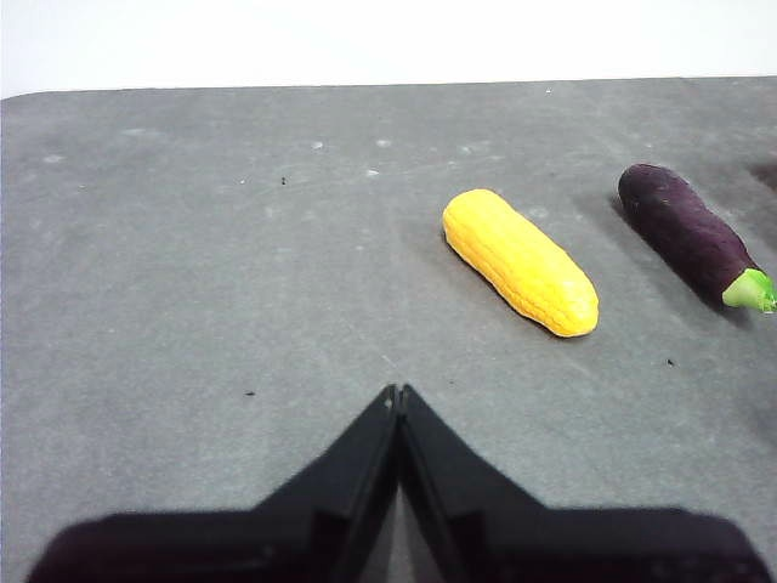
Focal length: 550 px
Question: sideways move needed to align with the dark purple eggplant?
[A] 18.4 centimeters to the right
[B] 18.4 centimeters to the left
Answer: A

Question: Is the yellow corn cob left or right of the gripper, and by how much?
[A] 7.1 centimeters to the right
[B] 7.1 centimeters to the left
Answer: A

Question: How far forward must the end effector still travel before its fingertips draw even with the yellow corn cob?
[A] 18.6 centimeters
[B] 9.4 centimeters
Answer: A

